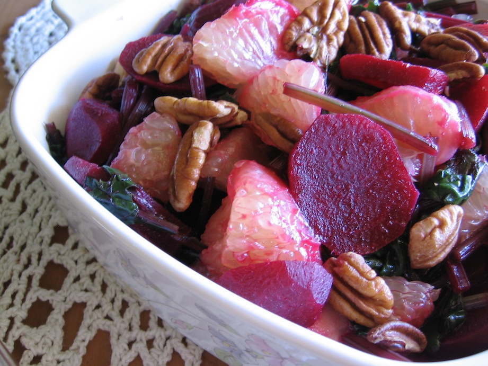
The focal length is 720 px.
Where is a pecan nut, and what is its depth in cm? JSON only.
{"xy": [201, 110], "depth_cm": 24.5}
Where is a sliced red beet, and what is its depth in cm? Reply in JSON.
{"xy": [351, 183], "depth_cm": 23.4}
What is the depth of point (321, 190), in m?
0.234
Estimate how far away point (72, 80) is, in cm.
28.2
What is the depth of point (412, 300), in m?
0.228
